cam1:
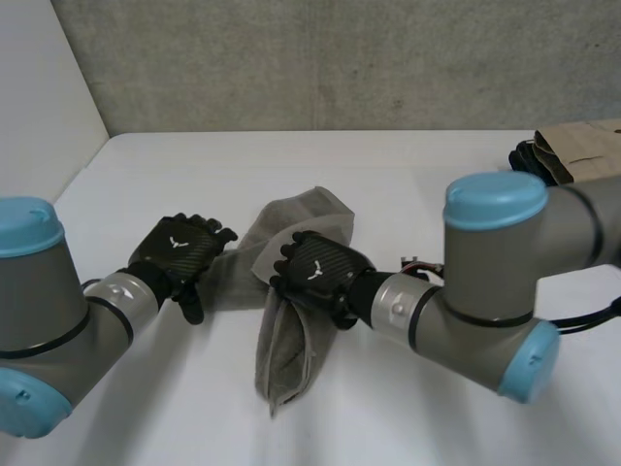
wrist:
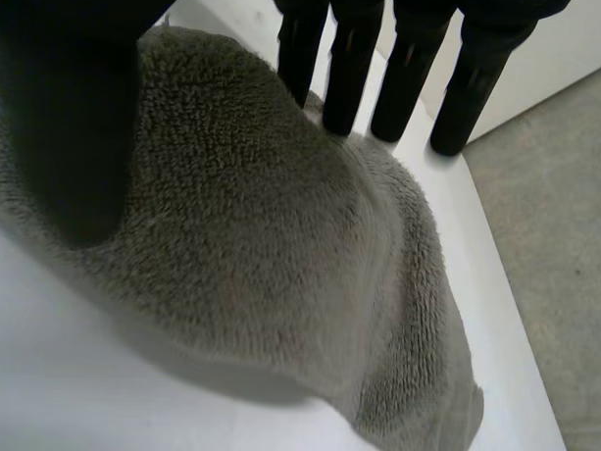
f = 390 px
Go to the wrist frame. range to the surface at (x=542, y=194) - 70.2 centimetres
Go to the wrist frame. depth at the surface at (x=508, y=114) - 81.1 centimetres
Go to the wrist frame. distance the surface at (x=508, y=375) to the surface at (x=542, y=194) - 35.2 centimetres
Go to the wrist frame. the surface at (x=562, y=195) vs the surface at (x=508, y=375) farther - The surface at (x=562, y=195)
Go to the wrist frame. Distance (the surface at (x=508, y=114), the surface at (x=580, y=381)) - 52.7 centimetres
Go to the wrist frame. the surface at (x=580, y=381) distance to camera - 54.4 centimetres
